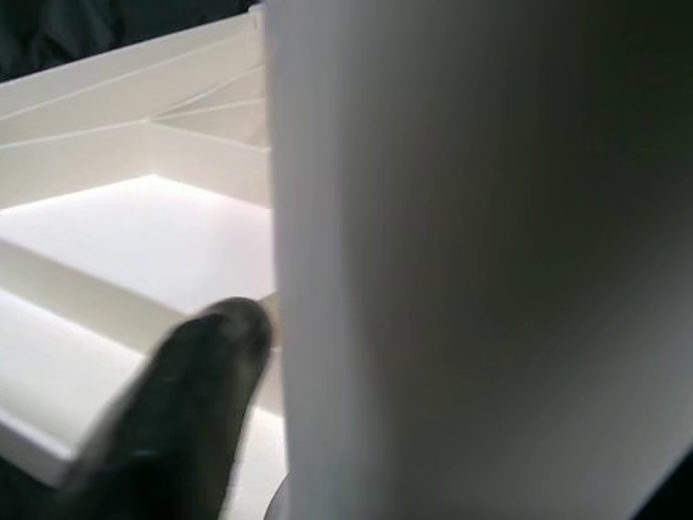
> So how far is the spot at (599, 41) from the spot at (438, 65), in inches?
Estimated: 0.6 inches.
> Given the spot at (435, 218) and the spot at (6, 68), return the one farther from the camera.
That would be the spot at (6, 68).
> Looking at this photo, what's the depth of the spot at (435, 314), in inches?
2.2 inches.
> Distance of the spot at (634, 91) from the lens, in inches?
About 1.8 inches.
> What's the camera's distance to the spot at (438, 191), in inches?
It's about 2.0 inches away.
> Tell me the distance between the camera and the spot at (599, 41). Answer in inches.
The depth is 1.7 inches.
